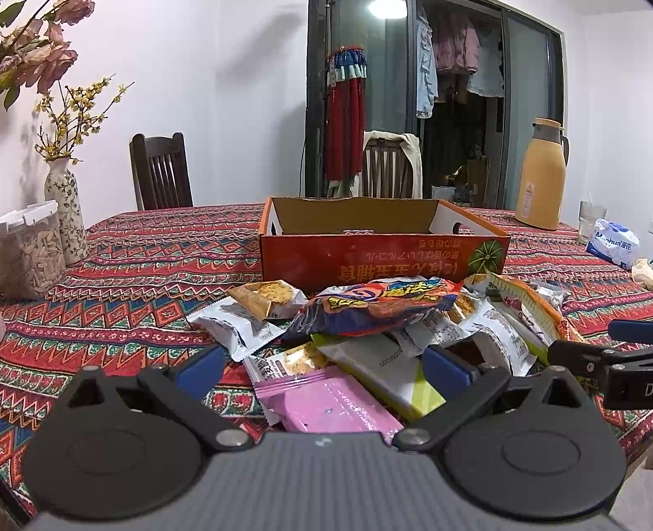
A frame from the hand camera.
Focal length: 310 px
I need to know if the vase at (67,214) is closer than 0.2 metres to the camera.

no

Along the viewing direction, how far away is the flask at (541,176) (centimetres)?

67.0

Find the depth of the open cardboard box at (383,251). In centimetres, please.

34.9

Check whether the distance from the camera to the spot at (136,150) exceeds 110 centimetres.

no

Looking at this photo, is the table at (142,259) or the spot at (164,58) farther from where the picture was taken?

spot at (164,58)

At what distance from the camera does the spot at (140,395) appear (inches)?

3.1

